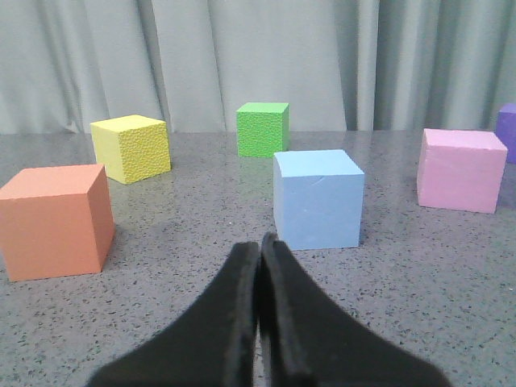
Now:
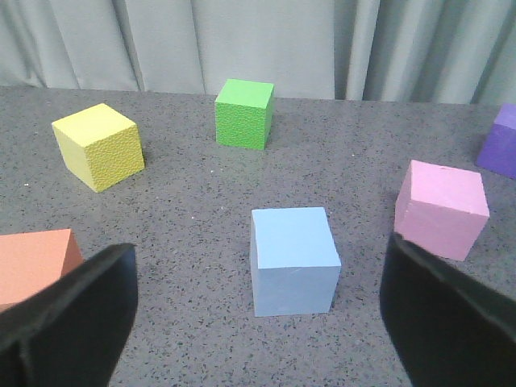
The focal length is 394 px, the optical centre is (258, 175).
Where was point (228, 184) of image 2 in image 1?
[250, 176]
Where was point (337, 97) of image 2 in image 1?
[349, 129]
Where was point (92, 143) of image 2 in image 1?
[125, 130]
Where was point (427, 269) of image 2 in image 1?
on the gripper
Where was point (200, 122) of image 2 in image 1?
[222, 145]
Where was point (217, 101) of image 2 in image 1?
[238, 111]
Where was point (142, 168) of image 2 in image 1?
[168, 169]
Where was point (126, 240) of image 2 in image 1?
[152, 209]
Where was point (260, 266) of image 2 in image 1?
[283, 177]
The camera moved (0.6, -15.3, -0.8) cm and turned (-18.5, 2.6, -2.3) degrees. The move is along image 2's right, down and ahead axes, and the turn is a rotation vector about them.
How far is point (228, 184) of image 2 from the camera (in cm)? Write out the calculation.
In image 1: (250, 176)
Lens distortion: small
Corrected for the turn = (250, 176) rotated by (18.5, -2.6, 2.3) degrees = (234, 43)
Shift in y = 43 − 184 = -141 px
Pixels from centre = 43 − 175 = -132 px
Depth = (focal length × move down − pixels from centre × move ahead) ÷ shift = (394 × (-15.3) − (-132) × (-0.8)) ÷ (-141) = (-6028.2 − 105.6) ÷ (-141) = -6133.8 ÷ (-141) = 43.5 cm
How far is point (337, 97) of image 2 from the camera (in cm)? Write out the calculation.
In image 1: (349, 129)
Lens distortion: small
Corrected for the turn = (349, 129) rotated by (18.5, -2.6, 2.3) degrees = (343, -5)
Shift in y = -5 − 97 = -102 px
Pixels from centre = -5 − 175 = -180 px
Depth = (focal length × move down − pixels from centre × move ahead) ÷ shift = (394 × (-15.3) − (-180) × (-0.8)) ÷ (-102) = (-6028.2 − 144) ÷ (-102) = -6172.2 ÷ (-102) = 60.5 cm
